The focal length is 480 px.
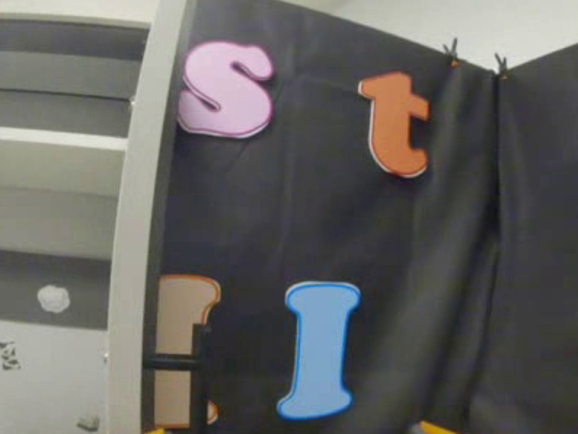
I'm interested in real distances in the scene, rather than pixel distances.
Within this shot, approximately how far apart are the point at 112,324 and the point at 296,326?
2.317 ft

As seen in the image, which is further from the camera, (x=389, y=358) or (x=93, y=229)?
(x=389, y=358)

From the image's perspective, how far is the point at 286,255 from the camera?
0.884 meters

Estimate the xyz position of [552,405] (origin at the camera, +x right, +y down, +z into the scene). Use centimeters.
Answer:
(52.7, 41.7, 74.7)

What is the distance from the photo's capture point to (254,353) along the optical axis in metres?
0.851

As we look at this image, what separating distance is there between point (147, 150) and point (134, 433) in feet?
0.516

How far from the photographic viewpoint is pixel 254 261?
86.7cm

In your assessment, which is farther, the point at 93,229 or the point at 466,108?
the point at 466,108

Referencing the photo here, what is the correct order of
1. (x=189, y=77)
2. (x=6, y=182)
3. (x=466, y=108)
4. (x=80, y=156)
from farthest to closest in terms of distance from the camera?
1. (x=466, y=108)
2. (x=189, y=77)
3. (x=6, y=182)
4. (x=80, y=156)

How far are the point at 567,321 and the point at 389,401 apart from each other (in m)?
0.417

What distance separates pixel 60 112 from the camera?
0.688m

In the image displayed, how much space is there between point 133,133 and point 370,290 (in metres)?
0.773

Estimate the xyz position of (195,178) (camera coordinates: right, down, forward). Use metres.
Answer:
(-0.175, -0.083, 0.861)

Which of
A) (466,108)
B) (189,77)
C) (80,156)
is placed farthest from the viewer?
(466,108)

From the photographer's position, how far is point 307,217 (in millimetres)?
903

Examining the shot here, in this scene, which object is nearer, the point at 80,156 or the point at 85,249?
the point at 80,156

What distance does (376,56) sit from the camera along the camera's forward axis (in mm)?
1025

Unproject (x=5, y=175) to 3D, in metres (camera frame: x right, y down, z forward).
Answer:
(-0.417, -0.075, 0.592)

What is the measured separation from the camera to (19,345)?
657 mm

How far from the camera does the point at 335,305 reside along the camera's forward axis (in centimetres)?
89.8

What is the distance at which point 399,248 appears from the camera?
3.120 ft

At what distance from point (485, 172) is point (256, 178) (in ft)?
1.731

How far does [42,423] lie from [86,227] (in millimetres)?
398
